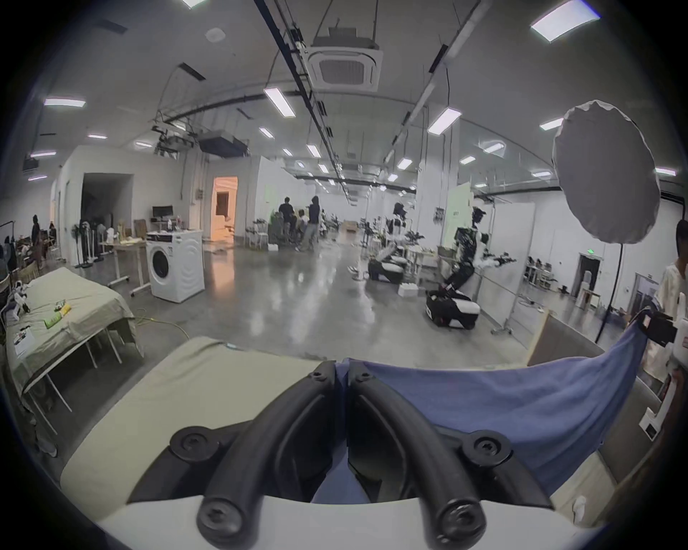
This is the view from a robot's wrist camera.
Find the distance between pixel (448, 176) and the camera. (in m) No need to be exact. 5.09 m
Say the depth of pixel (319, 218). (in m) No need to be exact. 5.99 m
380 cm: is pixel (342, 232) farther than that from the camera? Yes
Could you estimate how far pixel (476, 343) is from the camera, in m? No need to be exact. 1.97 m
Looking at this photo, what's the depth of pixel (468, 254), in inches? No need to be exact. 88 in
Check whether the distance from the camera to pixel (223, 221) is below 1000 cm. Yes
